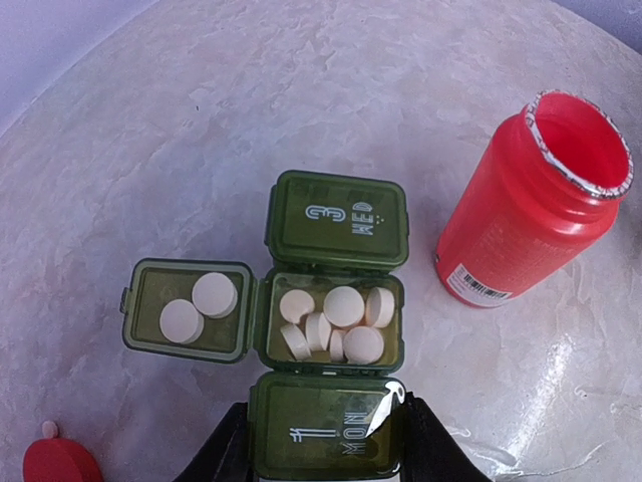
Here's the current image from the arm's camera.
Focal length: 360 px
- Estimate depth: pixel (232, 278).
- ~98 millimeters
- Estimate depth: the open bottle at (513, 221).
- ~101 millimeters
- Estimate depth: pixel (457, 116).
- ~221 millimeters
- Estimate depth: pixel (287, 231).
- ~99 millimeters
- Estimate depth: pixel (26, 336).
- ~169 millimeters
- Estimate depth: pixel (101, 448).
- ~142 millimeters
